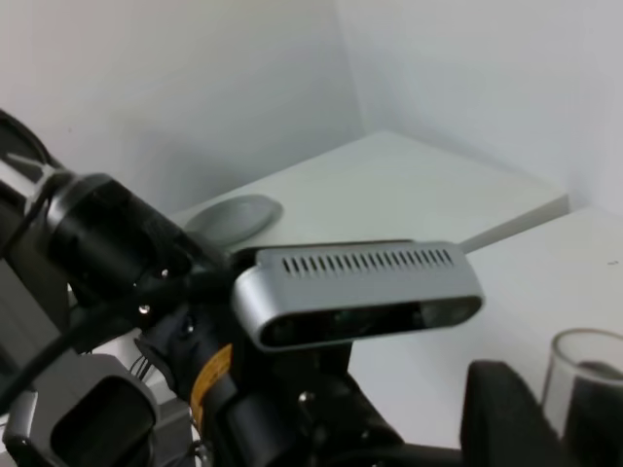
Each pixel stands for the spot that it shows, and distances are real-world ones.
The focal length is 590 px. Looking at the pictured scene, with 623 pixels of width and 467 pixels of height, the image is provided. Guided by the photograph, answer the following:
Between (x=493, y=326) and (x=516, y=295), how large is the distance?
2.19 inches

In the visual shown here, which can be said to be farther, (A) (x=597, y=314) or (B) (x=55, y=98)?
(B) (x=55, y=98)

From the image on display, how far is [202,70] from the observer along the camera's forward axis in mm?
1063

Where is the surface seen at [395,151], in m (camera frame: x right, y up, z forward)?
(0.165, 0.173, 1.030)

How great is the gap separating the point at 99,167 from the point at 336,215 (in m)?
0.47

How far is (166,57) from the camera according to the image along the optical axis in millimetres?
1032

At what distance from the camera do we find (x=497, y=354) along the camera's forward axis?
0.56 metres

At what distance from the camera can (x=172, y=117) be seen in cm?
108.1

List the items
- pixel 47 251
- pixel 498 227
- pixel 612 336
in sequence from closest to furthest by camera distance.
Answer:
pixel 47 251 → pixel 612 336 → pixel 498 227

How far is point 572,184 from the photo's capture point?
72.7cm

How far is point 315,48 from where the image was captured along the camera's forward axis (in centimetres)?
113.2

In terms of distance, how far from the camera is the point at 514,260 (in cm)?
67.6

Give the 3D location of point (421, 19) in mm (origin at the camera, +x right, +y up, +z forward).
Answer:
(175, 335, 865)

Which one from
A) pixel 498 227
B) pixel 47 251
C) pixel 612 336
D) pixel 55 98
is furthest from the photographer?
pixel 55 98

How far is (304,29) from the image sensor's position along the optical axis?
110.9 centimetres

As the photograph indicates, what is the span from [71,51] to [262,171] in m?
0.41

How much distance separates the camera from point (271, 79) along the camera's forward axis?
3.686 ft

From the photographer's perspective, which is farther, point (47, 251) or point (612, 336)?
point (612, 336)

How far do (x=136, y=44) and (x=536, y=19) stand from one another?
64.5 cm

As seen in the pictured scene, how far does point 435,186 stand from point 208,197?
0.48 m

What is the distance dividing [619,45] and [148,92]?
748 mm

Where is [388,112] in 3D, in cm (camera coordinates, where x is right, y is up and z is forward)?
(16.2, 25.5, 109.3)

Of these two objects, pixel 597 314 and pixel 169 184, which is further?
pixel 169 184
